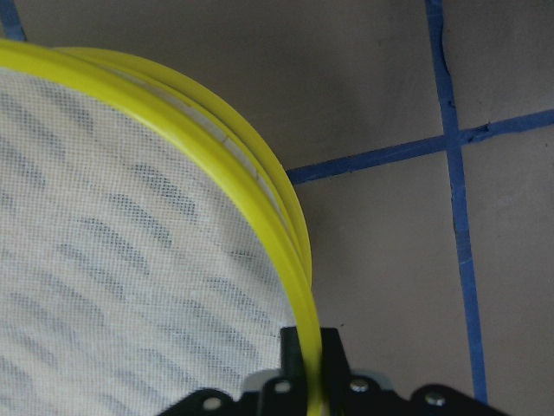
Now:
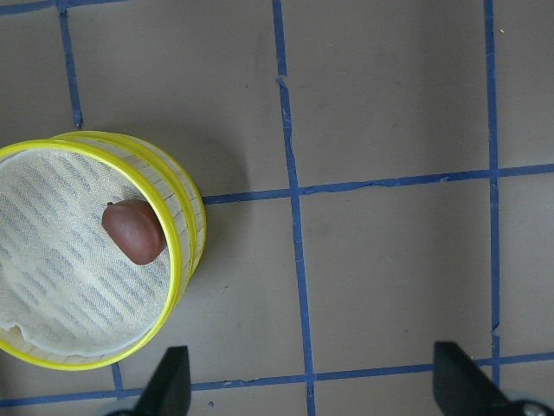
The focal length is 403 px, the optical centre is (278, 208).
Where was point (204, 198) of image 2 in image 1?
[291, 172]
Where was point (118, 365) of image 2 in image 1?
out of view
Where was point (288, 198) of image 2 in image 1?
[442, 153]
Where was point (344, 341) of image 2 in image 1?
[538, 379]
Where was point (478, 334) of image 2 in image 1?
out of view
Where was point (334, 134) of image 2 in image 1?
[522, 21]
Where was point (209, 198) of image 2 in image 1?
[299, 172]
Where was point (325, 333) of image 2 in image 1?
[508, 371]
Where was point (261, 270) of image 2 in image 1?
[400, 288]
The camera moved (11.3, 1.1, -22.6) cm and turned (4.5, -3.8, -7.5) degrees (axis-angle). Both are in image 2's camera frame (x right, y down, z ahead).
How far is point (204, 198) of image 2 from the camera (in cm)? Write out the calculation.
Match in image 1: (291, 172)
Lens distortion: small
Corrected for the turn = (291, 172) rotated by (-4.5, 3.8, 7.5) degrees = (320, 207)
Disparity in x = 320 - 204 = 116 px
Pixels from centre = 320 - 278 = 42 px
Depth = (focal length × move right - pixels from centre × move ahead) / disparity = (403 × 11.3 - 42 × (-22.6)) / 116 = (4553.9 - (-949.2)) / 116 = 5503.1 / 116 = 47.4 cm
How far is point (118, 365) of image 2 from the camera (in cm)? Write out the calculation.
Match in image 1: out of view, so can't triangulate
Depth ≈ 51.3 cm
